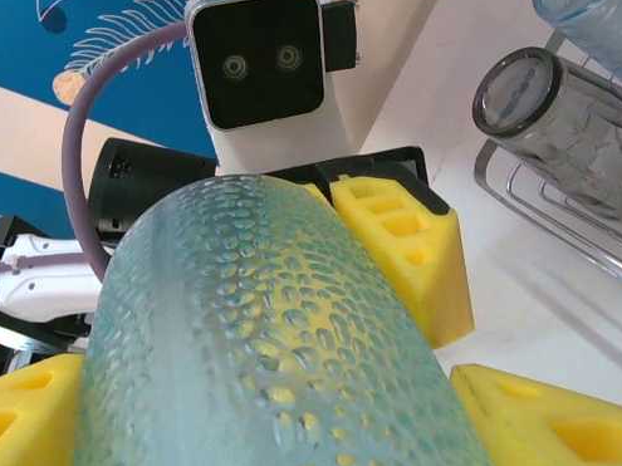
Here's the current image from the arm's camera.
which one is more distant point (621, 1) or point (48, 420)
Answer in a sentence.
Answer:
Out of point (621, 1) and point (48, 420), the one further from the camera is point (621, 1).
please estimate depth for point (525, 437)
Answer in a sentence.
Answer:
The distance from the camera to point (525, 437) is 7.1 centimetres.
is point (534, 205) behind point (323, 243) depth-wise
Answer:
yes
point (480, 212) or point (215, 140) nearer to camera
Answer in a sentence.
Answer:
Looking at point (480, 212) and point (215, 140), the camera sits closer to point (215, 140).
